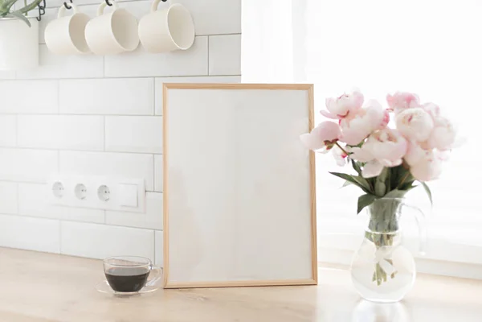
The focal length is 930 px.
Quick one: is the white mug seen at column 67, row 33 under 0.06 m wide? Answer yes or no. no
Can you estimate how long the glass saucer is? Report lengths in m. 0.12 m
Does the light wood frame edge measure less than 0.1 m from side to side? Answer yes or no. no
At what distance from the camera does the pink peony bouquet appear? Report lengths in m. 1.70 m
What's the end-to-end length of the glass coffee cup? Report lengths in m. 0.12 m
